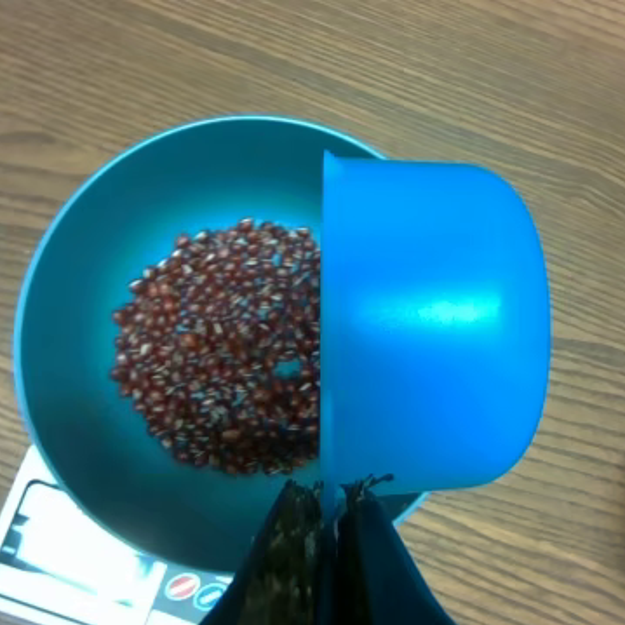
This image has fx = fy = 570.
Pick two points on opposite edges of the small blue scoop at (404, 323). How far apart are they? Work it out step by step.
True span ≈ 4.1 cm
Edges: (323, 323), (549, 325)
Apparent span = sqrt((549 - 323)^2 + (325 - 323)^2) = 226 px
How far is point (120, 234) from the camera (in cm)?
23.6
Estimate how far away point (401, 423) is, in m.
0.09
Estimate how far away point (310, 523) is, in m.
0.08
